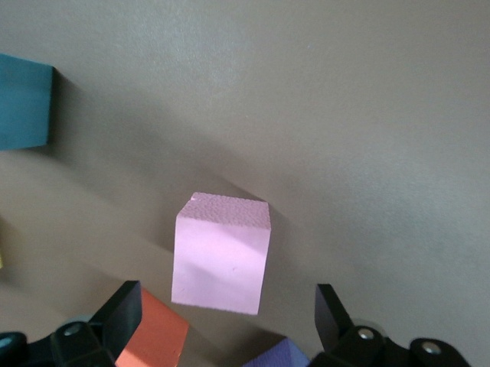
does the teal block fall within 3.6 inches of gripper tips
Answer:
No.
